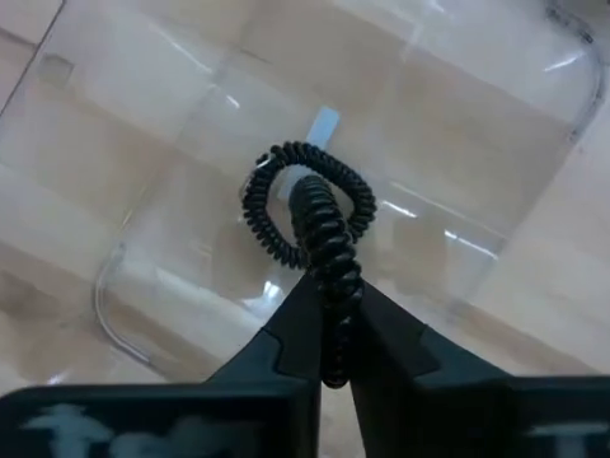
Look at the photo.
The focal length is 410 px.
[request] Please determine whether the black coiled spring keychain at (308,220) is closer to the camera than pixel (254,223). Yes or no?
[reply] yes
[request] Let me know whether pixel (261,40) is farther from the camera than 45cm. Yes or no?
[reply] no
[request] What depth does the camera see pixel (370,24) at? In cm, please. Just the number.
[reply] 17.9
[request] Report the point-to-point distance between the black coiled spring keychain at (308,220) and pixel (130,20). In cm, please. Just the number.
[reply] 14.5
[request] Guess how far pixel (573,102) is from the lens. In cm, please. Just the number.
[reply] 17.8
